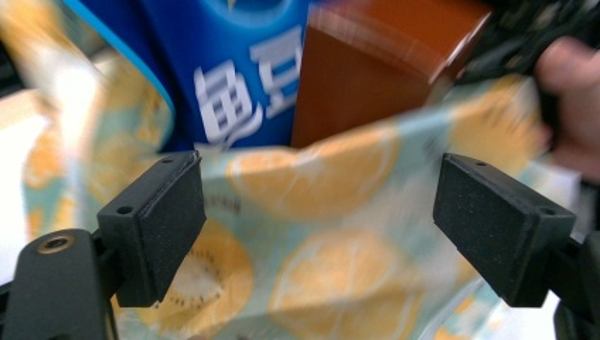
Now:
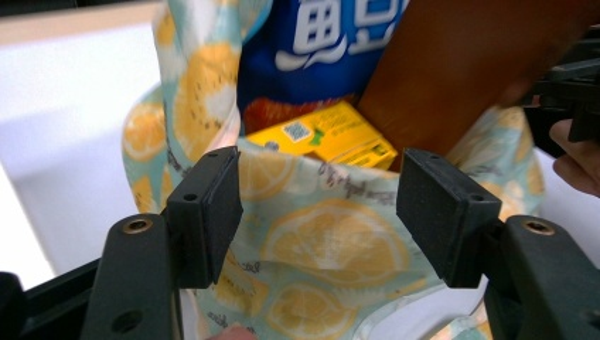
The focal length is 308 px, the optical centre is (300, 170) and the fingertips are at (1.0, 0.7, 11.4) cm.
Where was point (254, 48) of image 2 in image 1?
[172, 144]
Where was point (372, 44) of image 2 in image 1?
[289, 100]
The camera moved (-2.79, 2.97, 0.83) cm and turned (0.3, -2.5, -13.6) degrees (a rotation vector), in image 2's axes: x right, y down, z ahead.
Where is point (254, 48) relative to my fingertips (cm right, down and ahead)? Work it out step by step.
In image 1: (172, 144)
Lens distortion: small
Without the rotation = (172, 144) rotated by (-0.3, 2.5, 13.6) degrees = (197, 119)
Disparity in y = 119 - 48 = 71 px
Pixels from centre = 119 - 170 = -51 px
Depth = (focal length * move down - pixels from centre * move ahead) / disparity = (308 * 2.97 - (-51) * 0.83) / 71 = (914.76 - (-42.33)) / 71 = 957.09 / 71 = 13.5 cm
Right of the camera = (x - centre x) * depth / focal length = (254 - 300) * 13.5 / 308 = -2.0 cm
Down from the camera = (y - centre y) * depth / focal length = (48 - 170) * 13.5 / 308 = -5.3 cm
From the fingertips = (right, down, depth) - fingertips = (-2.0, -5.3, 13.5) - (1.0, 0.7, 11.4) = (-3.0, -6.0, 2.1) cm
Between the fingers? no
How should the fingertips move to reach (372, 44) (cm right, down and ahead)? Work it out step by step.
In image 1: (289, 100)
Lens distortion: small
Without the rotation = (289, 100) rotated by (-0.3, 2.5, 13.6) degrees = (319, 103)
Disparity in y = 103 - 44 = 59 px
Pixels from centre = 103 - 170 = -67 px
Depth = (focal length * move down - pixels from centre * move ahead) / disparity = (308 * 2.97 - (-67) * 0.83) / 59 = (914.76 - (-55.61)) / 59 = 970.37 / 59 = 16.4 cm
Right of the camera = (x - centre x) * depth / focal length = (372 - 300) * 16.4 / 308 = 3.8 cm
Down from the camera = (y - centre y) * depth / focal length = (44 - 170) * 16.4 / 308 = -6.7 cm
From the fingertips = (right, down, depth) - fingertips = (3.8, -6.7, 16.4) - (1.0, 0.7, 11.4) = (2.8, -7.4, 5.0) cm
Between the fingers? no
